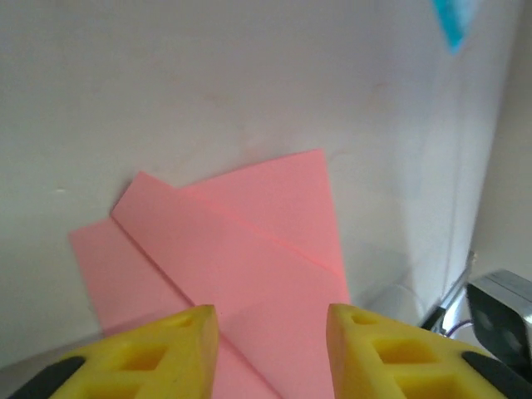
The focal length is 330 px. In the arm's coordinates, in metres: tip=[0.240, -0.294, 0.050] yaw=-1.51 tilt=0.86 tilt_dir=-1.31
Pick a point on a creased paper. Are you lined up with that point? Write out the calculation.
Creased paper: at (249, 249)
Where the gripper would land if it went straight down: (191, 275)
Offset right in the image ≈ 0.029 m
Offset up in the image ≈ 0.000 m
Image right, in the arm's axes = (cos(yaw), sin(yaw)) = (cos(-1.51), sin(-1.51)) = (0.061, -0.998)
Image up, in the arm's axes = (-sin(yaw), cos(yaw)) = (0.998, 0.061)
Move = offset right × image right + offset up × image up = 0.029 × (0.061, -0.998) + 0.000 × (0.998, 0.061) = (0.002, -0.029) m
Goal = tip + move = (0.240, -0.294) + (0.002, -0.029) = (0.242, -0.323) m
Distance to move = √(0.002² + (-0.029)²) = 0.029 m
Lined up (within 0.02 m)? 0.029 ≥ 0.02, so no
